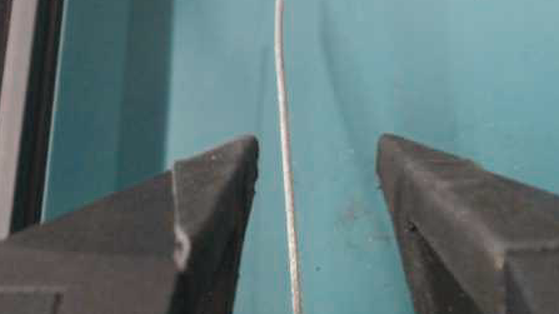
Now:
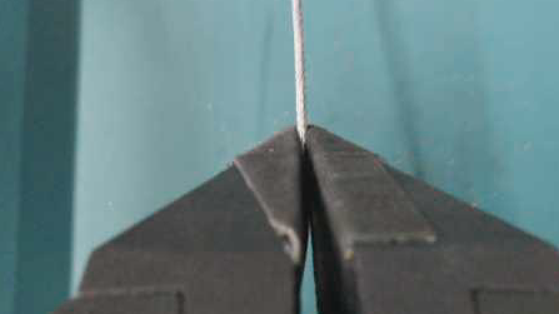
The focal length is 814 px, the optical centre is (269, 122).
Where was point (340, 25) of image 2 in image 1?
[398, 76]
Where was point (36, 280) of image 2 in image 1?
hidden
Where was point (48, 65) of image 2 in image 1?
[141, 105]
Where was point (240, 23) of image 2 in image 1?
[310, 72]
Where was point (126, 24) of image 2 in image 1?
[210, 71]
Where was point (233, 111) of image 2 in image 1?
[302, 149]
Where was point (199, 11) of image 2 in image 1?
[274, 62]
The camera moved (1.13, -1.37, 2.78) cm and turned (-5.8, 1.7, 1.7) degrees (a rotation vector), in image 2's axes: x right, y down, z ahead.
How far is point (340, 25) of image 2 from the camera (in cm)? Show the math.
Same point in image 1: (398, 76)
Lens distortion: small
Corrected for the turn = (398, 76) rotated by (5.8, -1.7, -1.7) degrees = (372, -11)
Parallax in y = -11 - 25 = -36 px
Pixels from centre = -11 - 122 = -133 px
Depth = (focal length * move down - pixels from centre * move ahead) / parallax = (814 * (-1.37) - (-133) * 2.78) / (-36) = (-1115.18 - (-369.74)) / (-36) = -745.44 / (-36) = 20.7 cm
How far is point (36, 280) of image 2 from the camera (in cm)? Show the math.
Same point in image 1: hidden, so can't triangulate
Depth: about 19.9 cm
